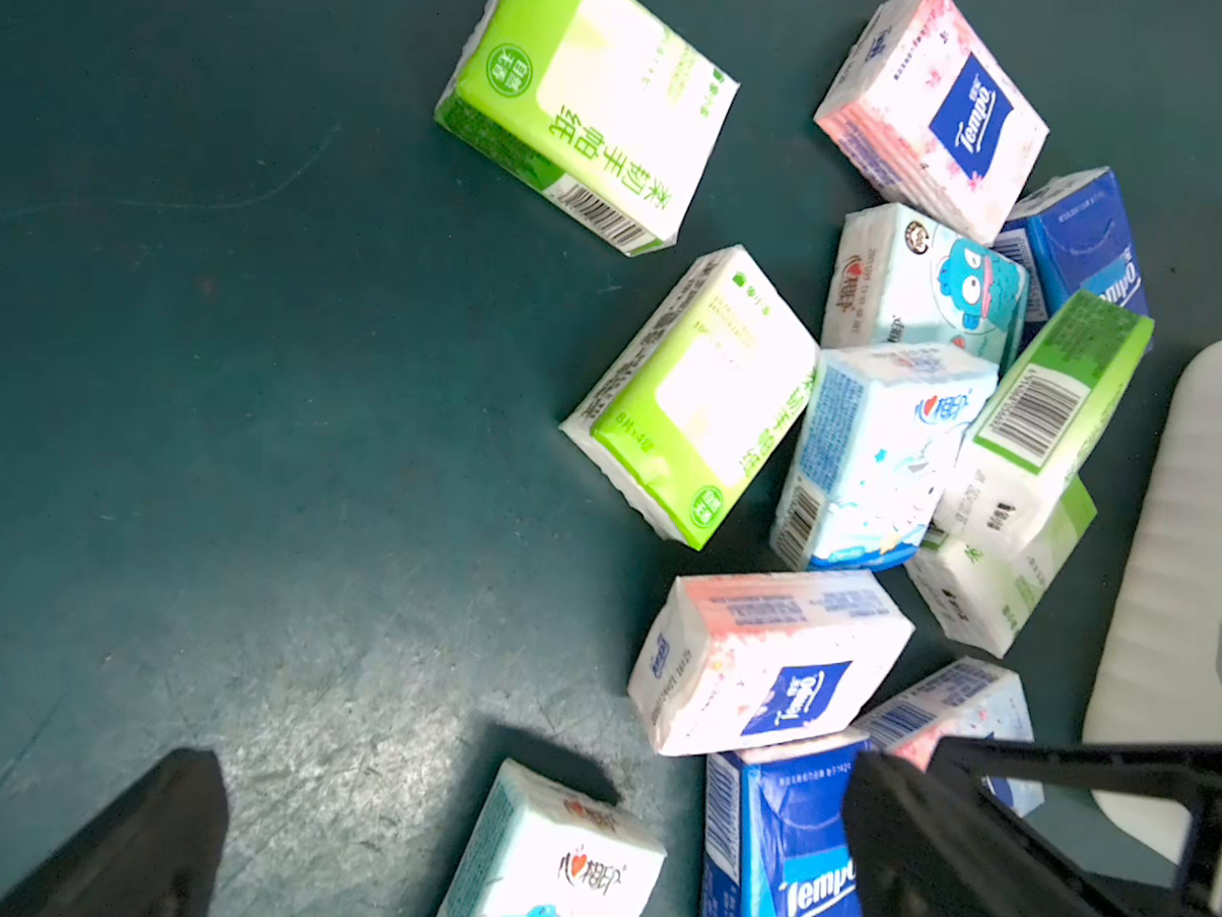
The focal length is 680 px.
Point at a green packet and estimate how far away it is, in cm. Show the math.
Position in the image: (584, 94)
Endpoints: (482, 16), (702, 170)
Apparent span = √((702 - 482)² + (170 - 16)²) = 269 px
Real span ≈ 7.1 cm
Depth = focal length × real span / apparent span = 680 × 7.1 / 269 = 17.9 cm
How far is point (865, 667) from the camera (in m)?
0.211
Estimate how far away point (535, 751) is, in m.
0.216
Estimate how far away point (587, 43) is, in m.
0.183
